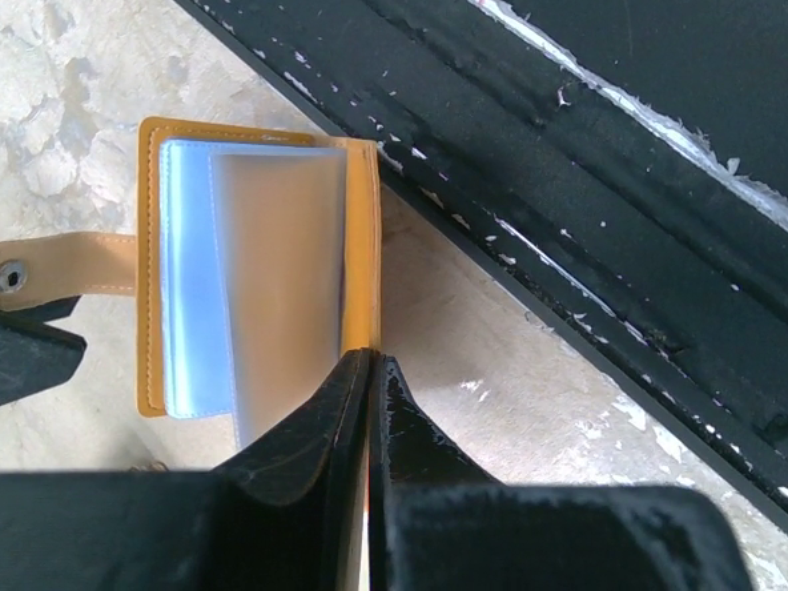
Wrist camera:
What's the horizontal offset of the card holder located at (39, 270) from the tool tip in this view?
A: right by 0.101 m
B: left by 0.101 m
B
In the approach direction, what's the distance between the fingertips and the card holder located at (39, 270)?
A: 0.004 m
B: 0.008 m
C: 0.034 m
D: 0.017 m
C
